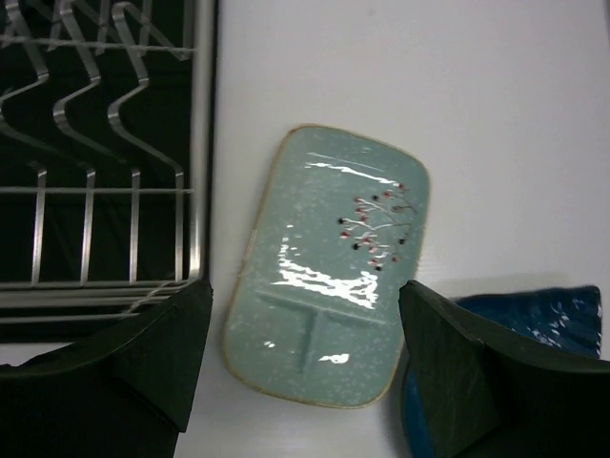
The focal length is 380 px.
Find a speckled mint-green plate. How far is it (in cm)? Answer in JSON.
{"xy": [312, 336], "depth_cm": 29.9}
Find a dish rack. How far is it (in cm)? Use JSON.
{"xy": [107, 155], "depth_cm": 28.8}
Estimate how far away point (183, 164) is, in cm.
28.9
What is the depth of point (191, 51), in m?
0.293
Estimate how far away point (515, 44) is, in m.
0.386
